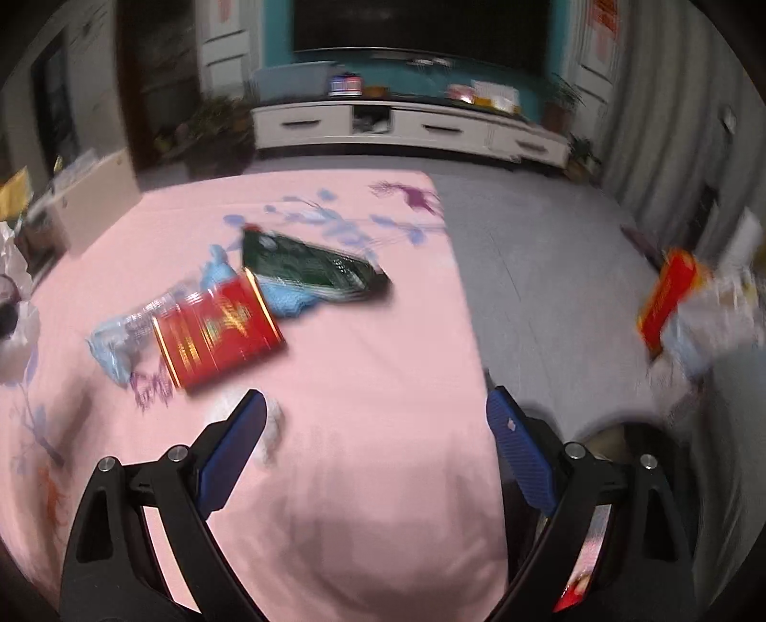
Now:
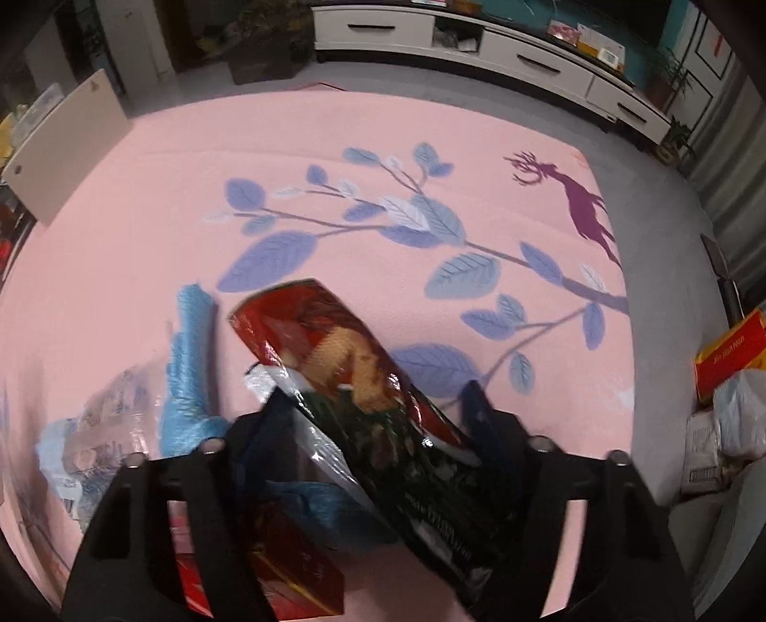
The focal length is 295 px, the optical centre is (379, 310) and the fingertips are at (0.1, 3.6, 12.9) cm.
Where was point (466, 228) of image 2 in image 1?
[342, 216]
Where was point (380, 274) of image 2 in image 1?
[300, 234]
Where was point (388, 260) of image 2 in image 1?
[304, 230]
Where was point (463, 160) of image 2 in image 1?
[344, 192]
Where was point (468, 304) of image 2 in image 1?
[342, 238]
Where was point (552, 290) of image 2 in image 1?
[389, 230]
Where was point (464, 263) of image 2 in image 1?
[339, 226]
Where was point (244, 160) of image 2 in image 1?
[228, 207]
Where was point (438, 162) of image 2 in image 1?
[330, 195]
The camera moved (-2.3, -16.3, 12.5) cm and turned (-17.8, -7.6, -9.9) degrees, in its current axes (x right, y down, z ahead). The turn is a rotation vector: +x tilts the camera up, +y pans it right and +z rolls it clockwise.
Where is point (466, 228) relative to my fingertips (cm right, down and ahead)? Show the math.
Same point in image 1: (342, 216)
Lens distortion: small
Without the rotation = (342, 216) rotated by (17.8, 7.6, 9.9) degrees = (407, 98)
Parallax in y = 98 − 228 = -130 px
Pixels from centre = 98 − 310 = -212 px
Depth = (focal length × move down − pixels from centre × move ahead) ÷ parallax = (295 × (-16.3) − (-212) × 12.5) ÷ (-130) = (-4808.5 − (-2650)) ÷ (-130) = -2158.5 ÷ (-130) = 16.6 cm
Right of the camera ≈ 5.2 cm
Down from the camera ≈ -4.9 cm
Offset = (right, down, depth) − fingertips = (5.2, -4.9, 16.6) − (0.1, 3.6, 12.9) = (5.1, -8.5, 3.7) cm
Between the fingers? no
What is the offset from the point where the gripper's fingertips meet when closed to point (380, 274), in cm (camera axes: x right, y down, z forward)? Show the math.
Same point in image 1: (300, 234)
Lens distortion: small
Without the rotation = (300, 234) rotated by (17.8, 7.6, 9.9) degrees = (357, 116)
Parallax in y = 116 − 274 = -158 px
Pixels from centre = 116 − 310 = -194 px
Depth = (focal length × move down − pixels from centre × move ahead) ÷ parallax = (295 × (-16.3) − (-194) × 12.5) ÷ (-158) = (-4808.5 − (-2425)) ÷ (-158) = -2383.5 ÷ (-158) = 15.1 cm
Right of the camera = (x − centre x) × depth ÷ focal length = (380 − 379) × 15.1 ÷ 295 = 0.1 cm
Down from the camera = (y − centre y) × depth ÷ focal length = (274 − 310) × 15.1 ÷ 295 = -1.8 cm
Offset = (right, down, depth) − fingertips = (0.1, -1.8, 15.1) − (0.1, 3.6, 12.9) = (0.0, -5.4, 2.2) cm
Between the fingers? no
